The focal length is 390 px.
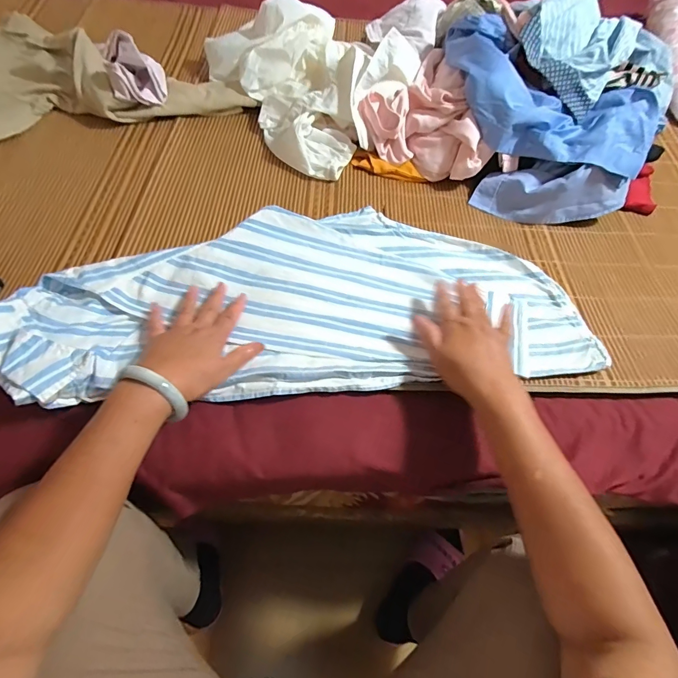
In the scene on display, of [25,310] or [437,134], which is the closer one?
[25,310]

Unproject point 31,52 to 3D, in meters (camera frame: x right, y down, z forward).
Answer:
(-0.548, -0.511, 0.703)

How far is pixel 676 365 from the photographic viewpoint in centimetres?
49.2

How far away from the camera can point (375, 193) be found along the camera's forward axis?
25.77 inches

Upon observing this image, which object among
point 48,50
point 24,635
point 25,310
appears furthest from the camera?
point 48,50

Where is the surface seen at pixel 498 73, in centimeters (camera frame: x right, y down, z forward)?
(24.4, -40.8, 59.3)

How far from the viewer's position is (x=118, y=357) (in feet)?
1.485

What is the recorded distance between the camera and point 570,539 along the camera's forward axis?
1.046 ft

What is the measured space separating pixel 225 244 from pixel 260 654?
0.690 metres

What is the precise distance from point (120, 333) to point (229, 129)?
1.437 feet

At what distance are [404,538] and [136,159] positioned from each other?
0.830 metres

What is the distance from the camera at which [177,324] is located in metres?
0.457

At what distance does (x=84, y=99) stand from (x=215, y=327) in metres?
0.529

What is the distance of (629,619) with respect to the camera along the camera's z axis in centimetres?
29.0

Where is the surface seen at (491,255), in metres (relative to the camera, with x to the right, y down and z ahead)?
(0.230, -0.126, 0.586)

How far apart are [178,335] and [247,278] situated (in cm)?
13.3

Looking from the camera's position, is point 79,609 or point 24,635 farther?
point 79,609

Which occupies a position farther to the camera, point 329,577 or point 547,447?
point 329,577

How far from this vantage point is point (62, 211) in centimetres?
58.5

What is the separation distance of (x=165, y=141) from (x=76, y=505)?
1.936ft

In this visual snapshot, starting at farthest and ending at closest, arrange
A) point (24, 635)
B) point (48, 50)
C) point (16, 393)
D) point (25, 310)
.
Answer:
point (48, 50)
point (25, 310)
point (16, 393)
point (24, 635)

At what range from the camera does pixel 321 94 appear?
0.658 meters

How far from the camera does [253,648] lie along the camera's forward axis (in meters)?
0.694
